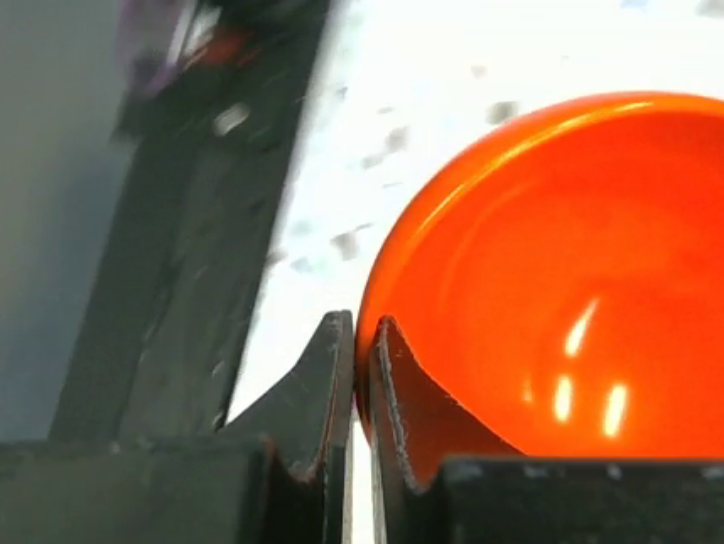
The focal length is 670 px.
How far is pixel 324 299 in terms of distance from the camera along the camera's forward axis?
1.465ft

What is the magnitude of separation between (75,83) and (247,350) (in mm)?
229

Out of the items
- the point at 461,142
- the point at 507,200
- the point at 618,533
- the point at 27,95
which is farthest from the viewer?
the point at 27,95

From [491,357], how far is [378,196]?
0.28 metres

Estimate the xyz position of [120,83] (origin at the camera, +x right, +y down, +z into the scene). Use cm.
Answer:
(-17.2, -13.4, 46.8)

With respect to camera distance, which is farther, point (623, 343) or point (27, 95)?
point (27, 95)

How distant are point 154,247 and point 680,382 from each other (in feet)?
1.20

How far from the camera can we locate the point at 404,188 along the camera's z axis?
1.464ft

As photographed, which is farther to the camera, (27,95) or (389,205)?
(27,95)

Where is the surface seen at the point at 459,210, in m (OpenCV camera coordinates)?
(0.022, -0.014, 0.152)

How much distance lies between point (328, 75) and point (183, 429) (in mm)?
260

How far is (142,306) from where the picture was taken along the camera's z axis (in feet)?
1.49

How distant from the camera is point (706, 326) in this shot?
0.564 feet

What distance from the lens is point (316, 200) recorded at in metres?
0.45

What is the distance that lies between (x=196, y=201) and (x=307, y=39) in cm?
13.6

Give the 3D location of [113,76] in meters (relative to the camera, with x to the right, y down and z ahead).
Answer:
(-0.177, -0.139, 0.469)

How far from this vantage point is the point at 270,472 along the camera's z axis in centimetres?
3.8

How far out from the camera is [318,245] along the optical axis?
1.475 feet

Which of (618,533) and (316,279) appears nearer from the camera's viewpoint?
(618,533)

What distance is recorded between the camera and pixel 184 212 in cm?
45.6

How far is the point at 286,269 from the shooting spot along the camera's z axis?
45.1cm

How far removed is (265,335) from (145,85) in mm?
196

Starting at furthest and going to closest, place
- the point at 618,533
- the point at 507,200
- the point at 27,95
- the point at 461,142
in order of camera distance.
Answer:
the point at 27,95
the point at 461,142
the point at 507,200
the point at 618,533
